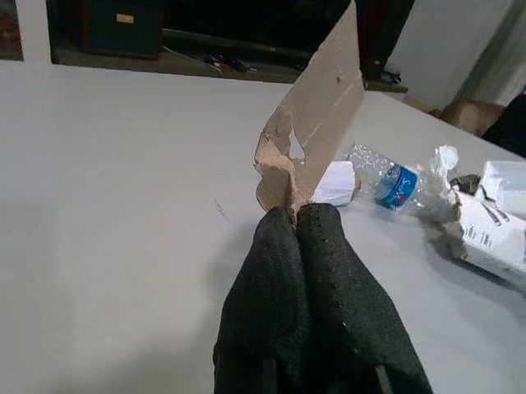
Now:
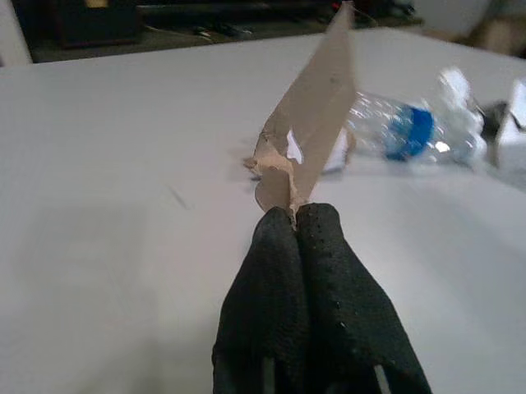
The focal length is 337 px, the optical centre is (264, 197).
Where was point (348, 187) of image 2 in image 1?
[346, 222]
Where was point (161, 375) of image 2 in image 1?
hidden
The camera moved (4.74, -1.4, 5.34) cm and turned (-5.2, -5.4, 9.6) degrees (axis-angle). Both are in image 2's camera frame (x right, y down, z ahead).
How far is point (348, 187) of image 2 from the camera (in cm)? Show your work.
Match in image 1: (346, 222)
Lens distortion: small
Corrected for the turn = (346, 222) rotated by (5.2, 5.4, -9.6) degrees = (381, 175)
Disparity in x = 381 − 348 = 33 px
Pixels from centre = 381 − 264 = 117 px
Depth = (focal length × move right − pixels from centre × move ahead) ÷ disparity = (337 × 4.74 − 117 × 5.34) ÷ 33 = (1597.38 − 624.78) ÷ 33 = 972.6 ÷ 33 = 29.5 cm
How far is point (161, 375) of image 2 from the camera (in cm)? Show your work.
Match in image 1: hidden, so can't triangulate
Depth by eye ≈ 15.6 cm
